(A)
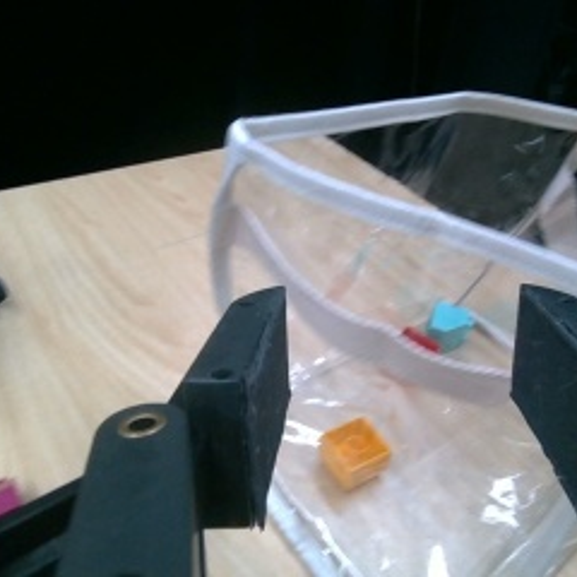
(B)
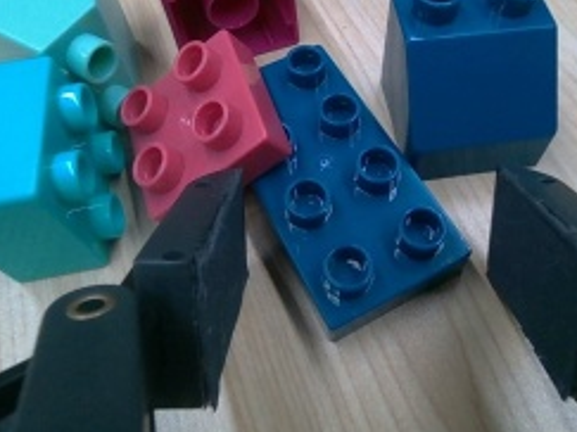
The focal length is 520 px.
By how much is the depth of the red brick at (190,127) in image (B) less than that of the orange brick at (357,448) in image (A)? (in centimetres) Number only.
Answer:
21.9
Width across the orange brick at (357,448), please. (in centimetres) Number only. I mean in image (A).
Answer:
4.0
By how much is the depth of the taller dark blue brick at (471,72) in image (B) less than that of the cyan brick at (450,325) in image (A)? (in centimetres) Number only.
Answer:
30.6
